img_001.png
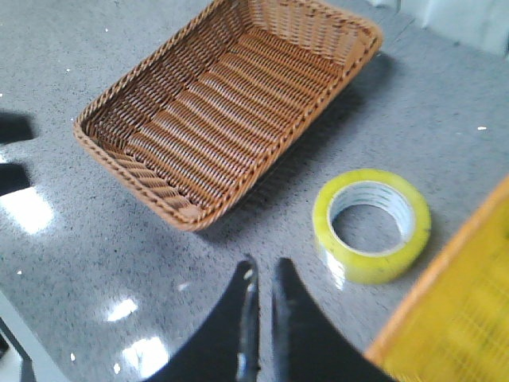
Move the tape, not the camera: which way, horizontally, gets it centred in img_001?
Left
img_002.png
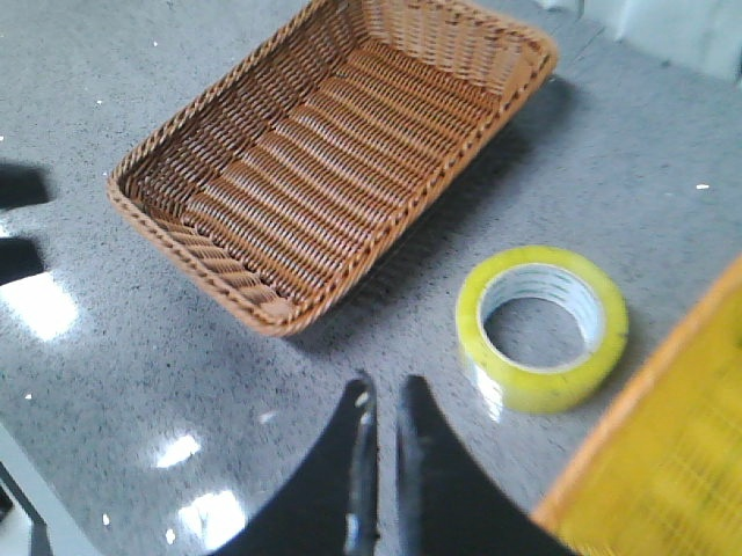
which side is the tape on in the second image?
Right
